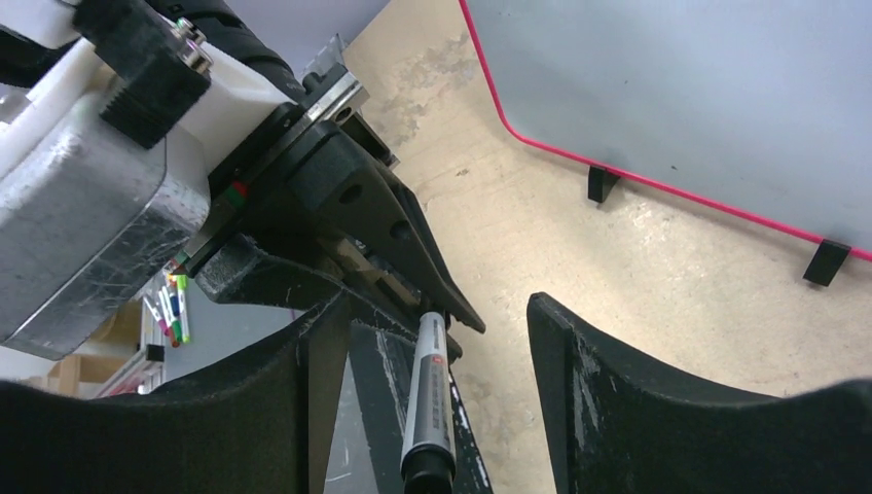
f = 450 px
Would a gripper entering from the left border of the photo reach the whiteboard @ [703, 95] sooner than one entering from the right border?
no

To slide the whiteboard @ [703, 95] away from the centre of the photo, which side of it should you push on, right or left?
left

